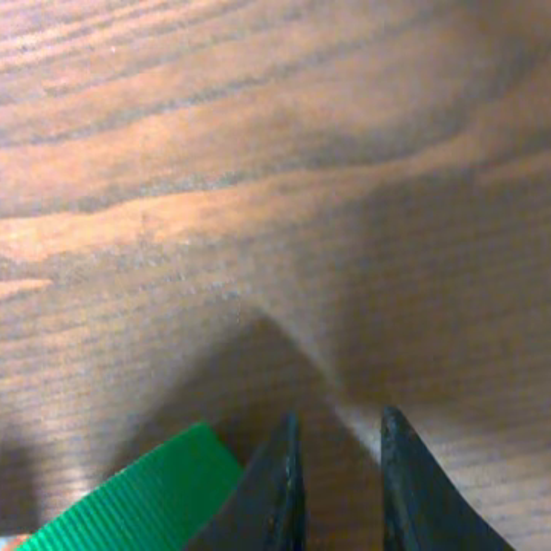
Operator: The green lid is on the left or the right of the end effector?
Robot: Left
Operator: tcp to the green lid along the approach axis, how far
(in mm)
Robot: 7 mm
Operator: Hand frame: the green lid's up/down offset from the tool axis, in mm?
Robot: 22 mm down
